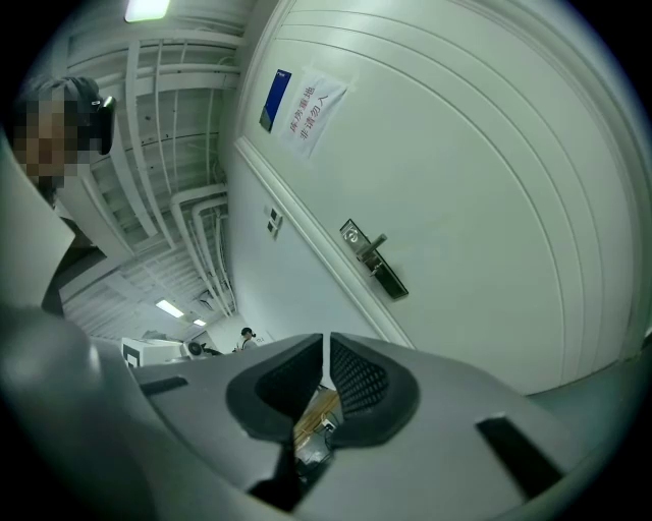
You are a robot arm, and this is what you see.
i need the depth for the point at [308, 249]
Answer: Approximately 73.9 cm.
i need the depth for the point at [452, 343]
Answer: Approximately 43.5 cm.
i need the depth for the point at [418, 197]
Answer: Approximately 35.1 cm.
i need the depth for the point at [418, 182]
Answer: Approximately 33.4 cm.
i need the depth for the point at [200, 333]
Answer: Approximately 378.5 cm.
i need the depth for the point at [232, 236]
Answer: Approximately 153.3 cm.
